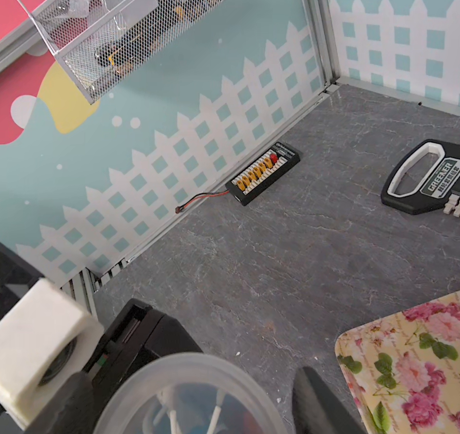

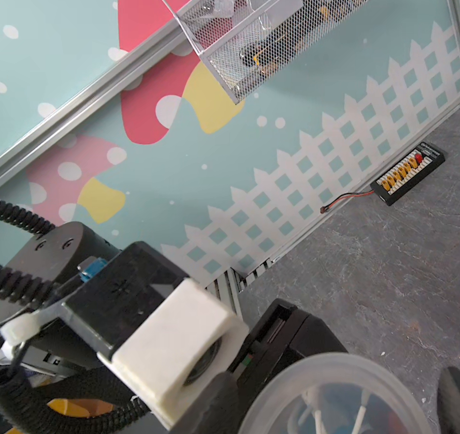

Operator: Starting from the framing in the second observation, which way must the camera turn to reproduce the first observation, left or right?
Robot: Right.
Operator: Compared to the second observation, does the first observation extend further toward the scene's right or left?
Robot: Right.
